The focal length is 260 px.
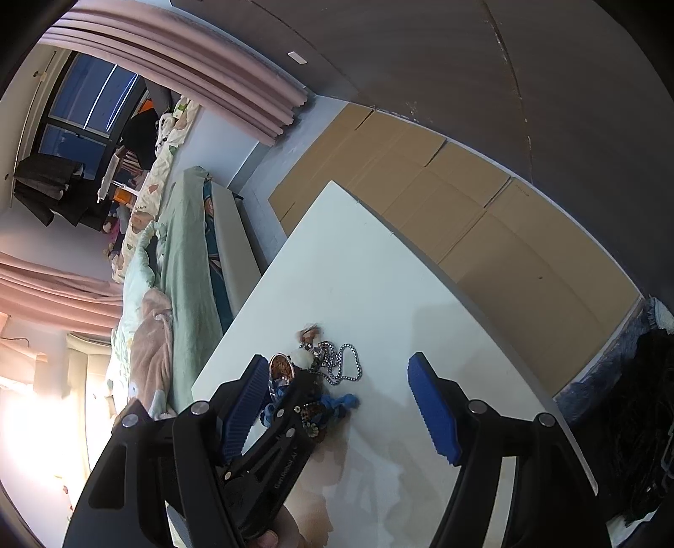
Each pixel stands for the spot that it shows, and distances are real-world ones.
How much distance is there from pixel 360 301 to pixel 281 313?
106mm

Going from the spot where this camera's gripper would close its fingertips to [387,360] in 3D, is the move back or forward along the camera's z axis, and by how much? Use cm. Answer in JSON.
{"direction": "forward", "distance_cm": 5.4}

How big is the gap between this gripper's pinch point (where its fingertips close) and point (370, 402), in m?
0.079

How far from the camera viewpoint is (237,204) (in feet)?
4.837

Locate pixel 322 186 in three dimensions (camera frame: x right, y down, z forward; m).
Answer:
(-0.061, -0.429, 1.029)

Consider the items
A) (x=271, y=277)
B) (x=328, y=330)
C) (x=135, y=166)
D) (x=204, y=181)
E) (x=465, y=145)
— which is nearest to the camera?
(x=328, y=330)

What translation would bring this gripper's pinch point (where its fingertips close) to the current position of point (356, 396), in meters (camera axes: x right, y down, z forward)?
(0.015, 0.049, 0.064)

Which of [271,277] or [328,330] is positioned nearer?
[328,330]

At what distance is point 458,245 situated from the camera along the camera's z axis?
0.601 m

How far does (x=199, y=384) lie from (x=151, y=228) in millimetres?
961

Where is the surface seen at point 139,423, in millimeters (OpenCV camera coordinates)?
(-69, 47, 61)

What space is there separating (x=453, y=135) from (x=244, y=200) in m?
1.315

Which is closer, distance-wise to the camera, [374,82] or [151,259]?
[374,82]

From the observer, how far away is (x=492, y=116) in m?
0.397

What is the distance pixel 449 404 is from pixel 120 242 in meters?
2.616

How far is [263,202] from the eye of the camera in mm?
1348

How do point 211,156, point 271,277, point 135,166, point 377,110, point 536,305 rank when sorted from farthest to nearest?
point 135,166
point 211,156
point 377,110
point 536,305
point 271,277

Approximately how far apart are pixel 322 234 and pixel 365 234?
0.056 meters

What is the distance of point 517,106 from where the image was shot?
30.1 cm

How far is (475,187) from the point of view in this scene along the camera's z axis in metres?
0.592

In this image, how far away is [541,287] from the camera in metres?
0.440

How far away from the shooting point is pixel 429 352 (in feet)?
0.533

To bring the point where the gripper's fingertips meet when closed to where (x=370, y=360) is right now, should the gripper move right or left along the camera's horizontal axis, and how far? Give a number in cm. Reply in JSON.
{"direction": "right", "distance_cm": 2.5}

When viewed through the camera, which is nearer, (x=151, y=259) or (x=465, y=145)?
(x=465, y=145)

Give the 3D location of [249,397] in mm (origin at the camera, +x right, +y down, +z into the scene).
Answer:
(-34, 42, 90)

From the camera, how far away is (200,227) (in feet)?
2.988

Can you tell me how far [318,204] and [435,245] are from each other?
0.464 metres
